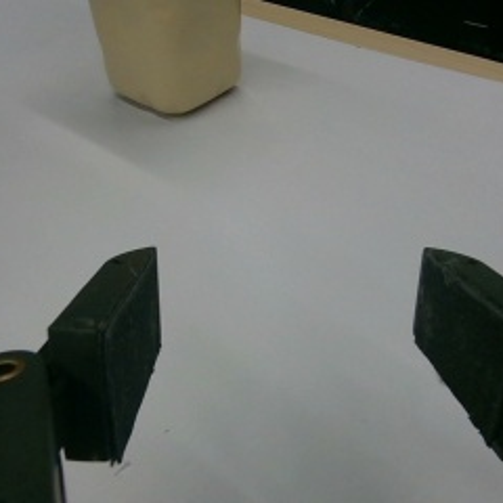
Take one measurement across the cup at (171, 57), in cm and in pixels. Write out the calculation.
Physical size ≈ 9.6 cm
Endpoints: (103, 57), (239, 57)
Size in the image = 239 - 103 = 136 px
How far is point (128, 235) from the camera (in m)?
0.242
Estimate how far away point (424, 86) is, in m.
0.357
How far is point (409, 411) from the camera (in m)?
0.171
